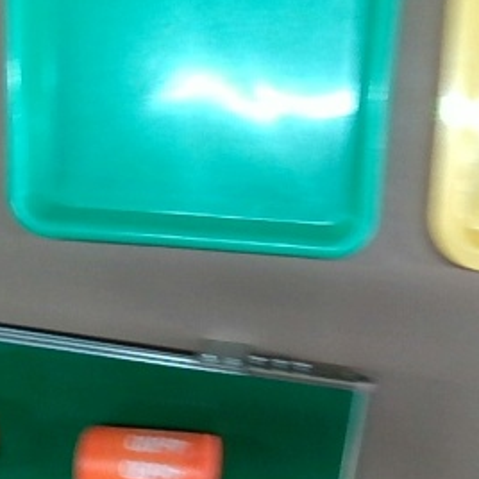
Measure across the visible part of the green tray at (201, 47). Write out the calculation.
Real size ≈ 25.3 cm
Opposite edges: (8, 80), (390, 80)
Size in the image = 390 - 8 = 382 px
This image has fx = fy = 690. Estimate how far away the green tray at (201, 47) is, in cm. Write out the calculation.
Depth = focal length * real size / size in the image = 690 * 25.3 / 382 = 45.7 cm
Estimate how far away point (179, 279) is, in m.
0.504
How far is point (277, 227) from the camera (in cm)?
48.5
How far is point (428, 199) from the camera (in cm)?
47.6
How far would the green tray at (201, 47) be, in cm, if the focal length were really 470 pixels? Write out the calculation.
Depth = focal length * real size / size in the image = 470 * 25.3 / 382 = 31.1 cm
